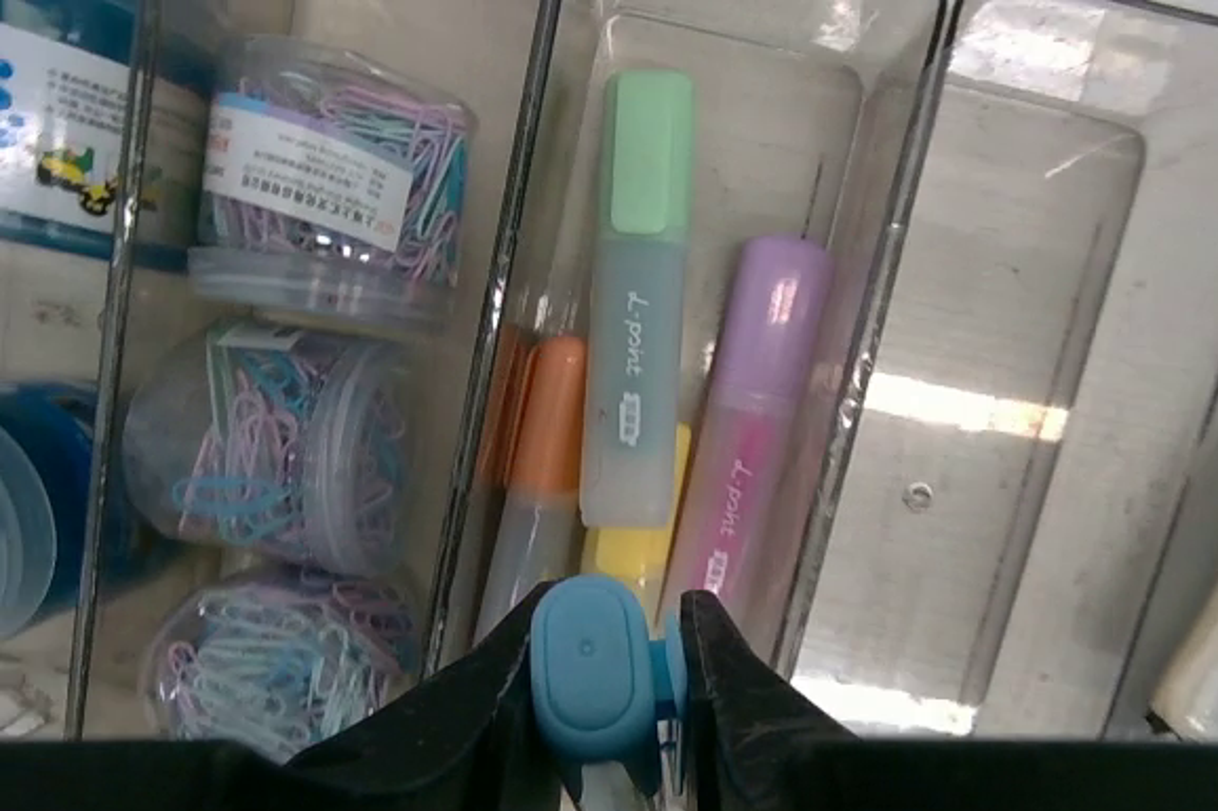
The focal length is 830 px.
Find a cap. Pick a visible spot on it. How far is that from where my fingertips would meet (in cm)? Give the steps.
Where the fingertips would meet: pixel (628, 607), depth ≈ 14.9 cm
Cap: pixel (784, 274), depth ≈ 21.1 cm
Forward = object depth - fingertip depth = 21.1 - 14.9 = 6.2 cm
Right of the fingertips ≈ 3.8 cm
Down from the fingertips ≈ -7.8 cm
Straight-line distance = √(forward² + right² + down²) = √(6.2² + 3.8² + (-7.8)²) = 10.7 cm
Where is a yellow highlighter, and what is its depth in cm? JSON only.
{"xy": [624, 552], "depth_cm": 22.0}
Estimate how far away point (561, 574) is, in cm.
23.1
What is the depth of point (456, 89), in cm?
22.2
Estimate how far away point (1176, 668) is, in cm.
22.4
